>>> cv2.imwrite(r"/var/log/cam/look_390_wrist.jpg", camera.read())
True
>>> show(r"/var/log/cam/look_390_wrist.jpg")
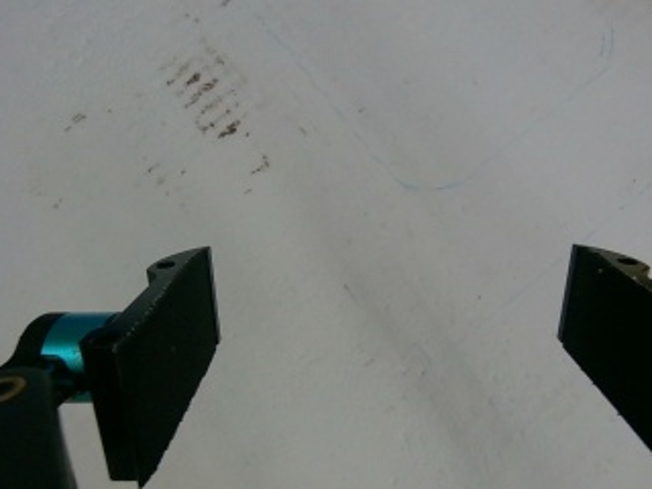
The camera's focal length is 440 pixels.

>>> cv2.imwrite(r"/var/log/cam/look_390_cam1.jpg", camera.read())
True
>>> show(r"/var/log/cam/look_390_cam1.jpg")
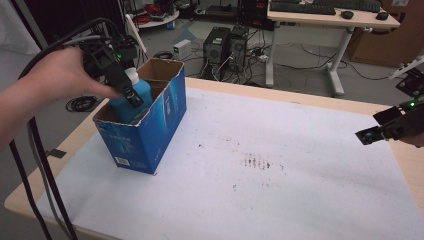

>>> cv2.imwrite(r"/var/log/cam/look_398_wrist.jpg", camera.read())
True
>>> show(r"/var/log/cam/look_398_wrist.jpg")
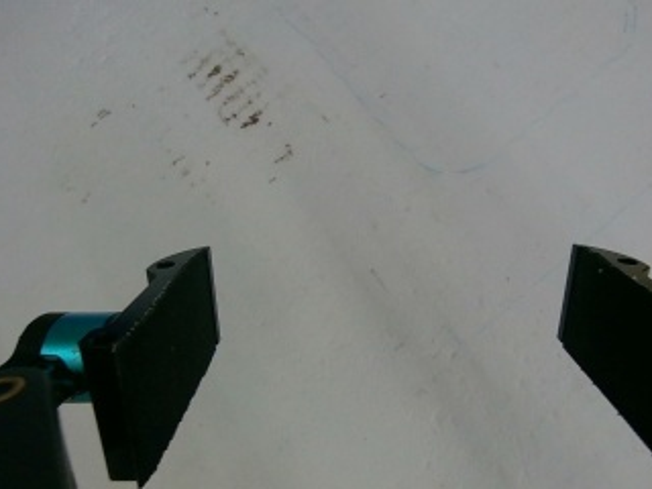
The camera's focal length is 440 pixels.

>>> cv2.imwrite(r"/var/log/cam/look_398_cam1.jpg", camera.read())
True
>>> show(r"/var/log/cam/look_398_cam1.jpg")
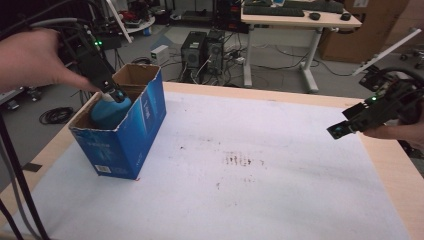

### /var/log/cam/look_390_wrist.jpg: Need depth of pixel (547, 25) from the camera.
approx. 28.2 centimeters

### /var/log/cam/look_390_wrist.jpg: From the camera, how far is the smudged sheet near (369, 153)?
approx. 27.5 centimeters

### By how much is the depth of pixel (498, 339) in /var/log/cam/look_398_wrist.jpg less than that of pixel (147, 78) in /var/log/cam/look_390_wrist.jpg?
5.4 centimeters

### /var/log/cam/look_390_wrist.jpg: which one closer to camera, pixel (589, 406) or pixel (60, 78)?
pixel (589, 406)

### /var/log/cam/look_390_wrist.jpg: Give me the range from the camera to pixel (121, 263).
approx. 27.5 centimeters

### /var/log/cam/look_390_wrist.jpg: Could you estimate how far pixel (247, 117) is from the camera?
approx. 28.7 centimeters

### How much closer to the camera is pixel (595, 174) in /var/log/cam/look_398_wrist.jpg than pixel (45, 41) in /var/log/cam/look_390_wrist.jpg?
5.6 centimeters

